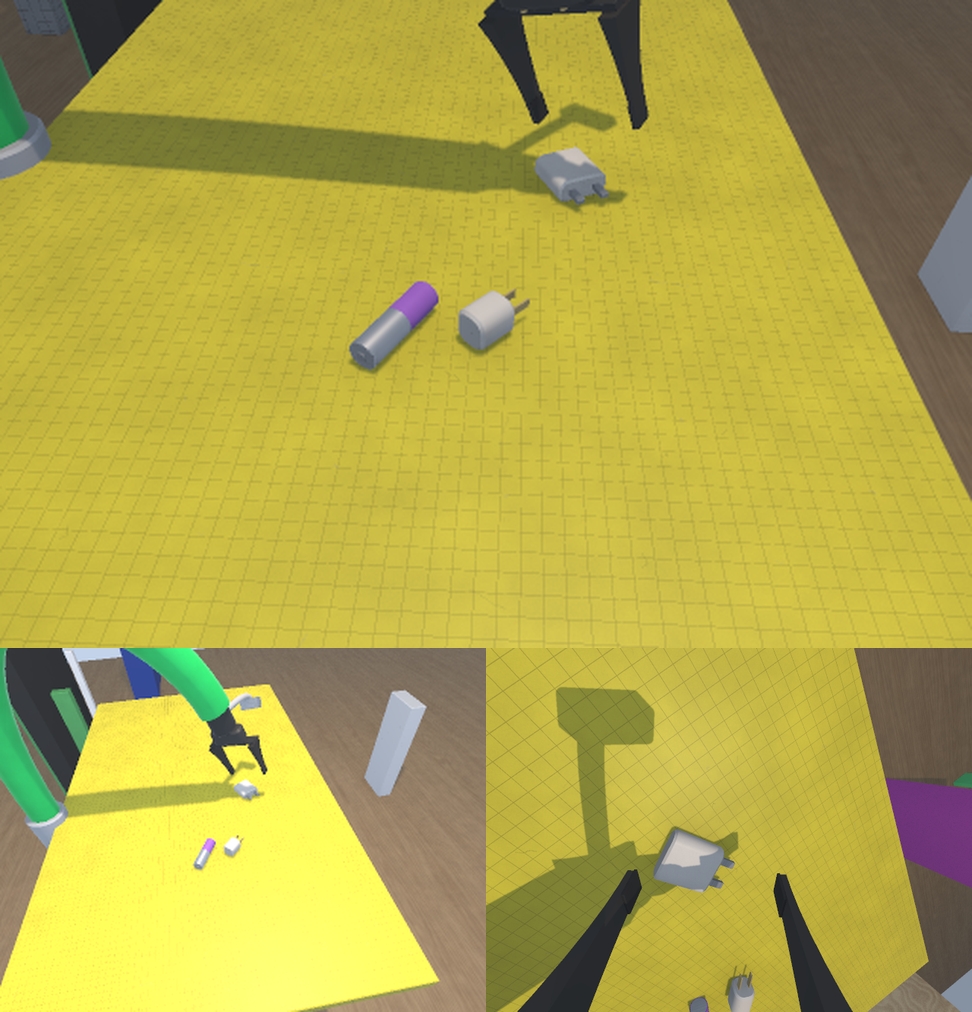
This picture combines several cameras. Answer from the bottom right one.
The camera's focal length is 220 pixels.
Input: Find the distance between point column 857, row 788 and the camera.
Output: 8.8 in
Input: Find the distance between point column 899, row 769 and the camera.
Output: 56.5 in
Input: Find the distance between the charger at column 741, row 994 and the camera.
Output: 9.6 in
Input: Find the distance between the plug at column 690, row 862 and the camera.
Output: 6.8 in
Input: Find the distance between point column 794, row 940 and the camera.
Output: 4.2 in
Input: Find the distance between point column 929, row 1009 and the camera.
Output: 19.7 in
